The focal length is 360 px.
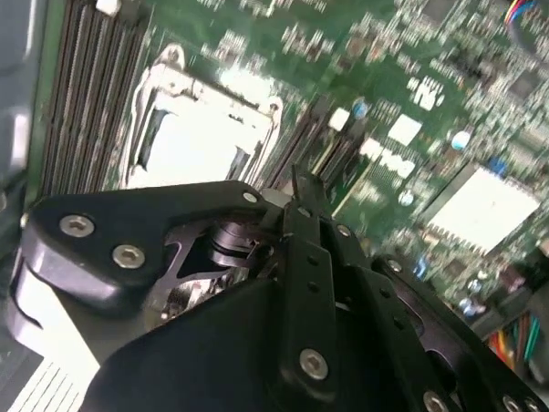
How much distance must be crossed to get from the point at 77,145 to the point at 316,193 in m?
0.15

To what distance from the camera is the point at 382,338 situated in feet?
0.26

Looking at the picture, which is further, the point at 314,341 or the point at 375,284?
the point at 375,284

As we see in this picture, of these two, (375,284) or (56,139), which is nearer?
(375,284)

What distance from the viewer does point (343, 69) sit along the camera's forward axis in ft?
0.58

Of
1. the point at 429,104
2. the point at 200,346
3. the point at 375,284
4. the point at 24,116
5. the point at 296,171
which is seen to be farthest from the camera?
the point at 24,116

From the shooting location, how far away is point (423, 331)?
4.14 inches

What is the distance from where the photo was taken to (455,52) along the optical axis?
0.17 m

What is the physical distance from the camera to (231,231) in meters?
0.11

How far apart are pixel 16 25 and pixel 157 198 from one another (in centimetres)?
13.9

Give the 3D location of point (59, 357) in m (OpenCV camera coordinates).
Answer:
(-0.043, 0.031, 0.072)

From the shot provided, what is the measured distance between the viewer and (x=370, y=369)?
7.7 cm

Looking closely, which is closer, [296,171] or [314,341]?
[314,341]

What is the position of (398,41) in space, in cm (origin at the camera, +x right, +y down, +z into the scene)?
(5.8, -7.7, 16.7)

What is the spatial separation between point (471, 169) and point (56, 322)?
197 millimetres

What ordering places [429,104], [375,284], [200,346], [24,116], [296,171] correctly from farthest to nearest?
[24,116], [429,104], [296,171], [375,284], [200,346]

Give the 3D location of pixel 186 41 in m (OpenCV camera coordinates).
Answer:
(-0.043, -0.080, 0.175)

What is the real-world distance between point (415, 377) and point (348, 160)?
14.0 centimetres

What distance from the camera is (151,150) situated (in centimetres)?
20.3

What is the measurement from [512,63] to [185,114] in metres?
0.16

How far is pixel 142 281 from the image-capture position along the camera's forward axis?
0.07 m

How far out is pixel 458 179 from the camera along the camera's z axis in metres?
0.20

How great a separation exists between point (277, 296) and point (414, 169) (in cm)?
14.8
